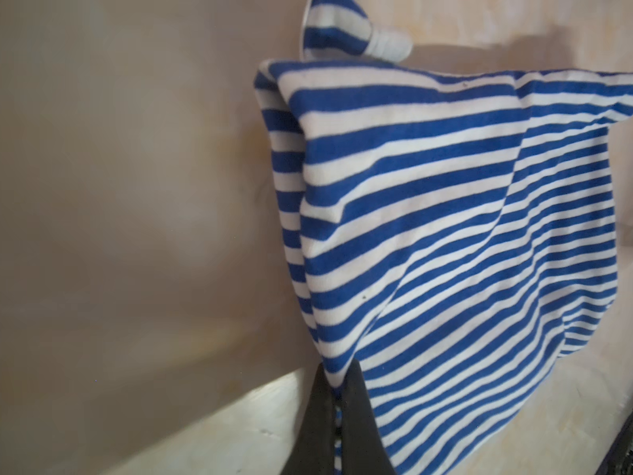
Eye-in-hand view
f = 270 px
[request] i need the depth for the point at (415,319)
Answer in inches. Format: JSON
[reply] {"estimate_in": 4.5}
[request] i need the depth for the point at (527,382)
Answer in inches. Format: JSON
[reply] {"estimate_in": 6.4}
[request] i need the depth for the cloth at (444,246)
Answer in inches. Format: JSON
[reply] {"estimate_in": 4.1}
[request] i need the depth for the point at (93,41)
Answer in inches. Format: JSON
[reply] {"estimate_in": 2.5}
